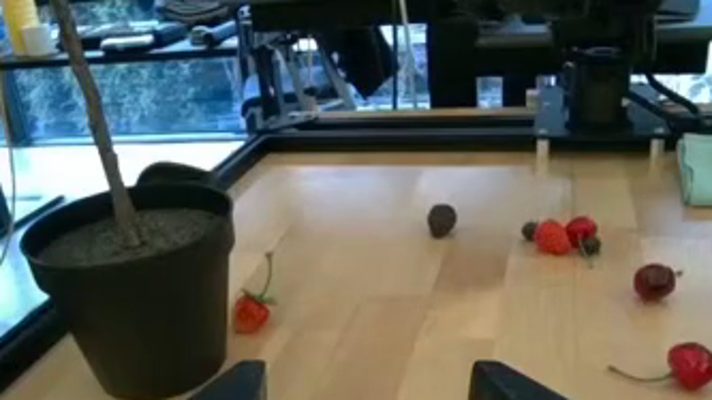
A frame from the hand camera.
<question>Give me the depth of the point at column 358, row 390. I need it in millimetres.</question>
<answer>378 mm</answer>
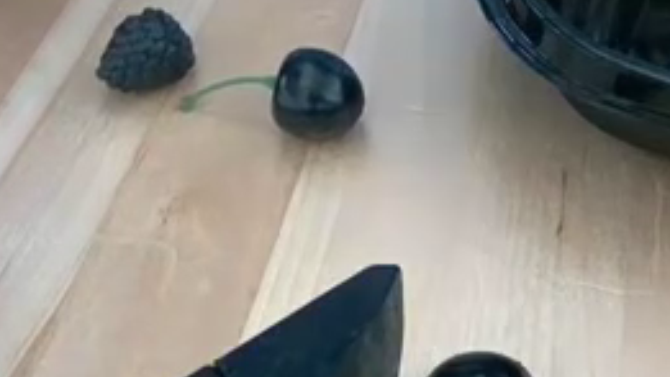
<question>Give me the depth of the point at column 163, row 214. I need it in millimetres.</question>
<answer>239 mm</answer>
